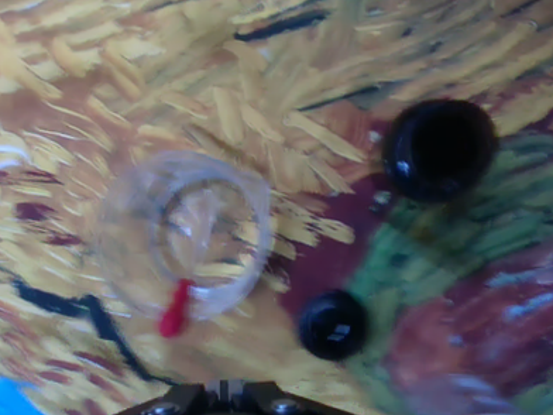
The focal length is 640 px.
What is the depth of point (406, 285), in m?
0.403
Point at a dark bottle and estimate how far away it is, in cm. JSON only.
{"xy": [439, 144], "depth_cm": 30.8}
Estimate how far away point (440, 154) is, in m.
0.307
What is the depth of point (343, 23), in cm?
40.7
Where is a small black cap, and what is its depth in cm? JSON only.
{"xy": [333, 318], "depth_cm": 38.9}
